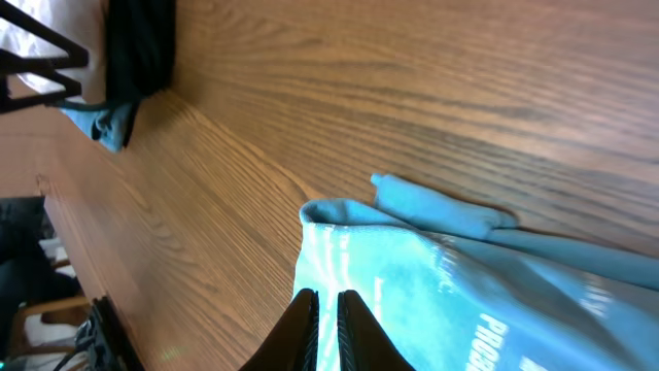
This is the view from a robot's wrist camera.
Question: From the camera, how far is point (280,121)?
Answer: Its depth is about 31.9 cm.

Question: distance camera point (395,268)
Answer: Maybe 20.6 cm.

Question: Out of point (551,113) and point (388,194), which is closer in?
Answer: Point (551,113) is closer to the camera.

Question: Is it point (513,30) or point (354,120) that's closer to the camera?
Answer: Should be point (513,30).

Question: Give the depth of point (513,152) relative to the camera.
Answer: Somewhere near 20.0 cm.

Question: Point (280,121) to point (551,113), how far?
Answer: ~21.7 cm

